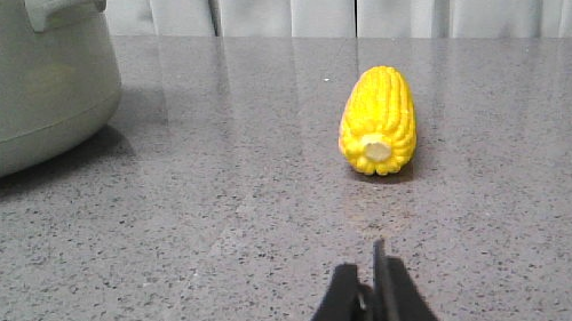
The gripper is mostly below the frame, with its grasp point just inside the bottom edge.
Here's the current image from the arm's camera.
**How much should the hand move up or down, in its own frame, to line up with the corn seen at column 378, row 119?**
3.6 centimeters down

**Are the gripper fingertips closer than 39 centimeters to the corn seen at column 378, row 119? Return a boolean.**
True

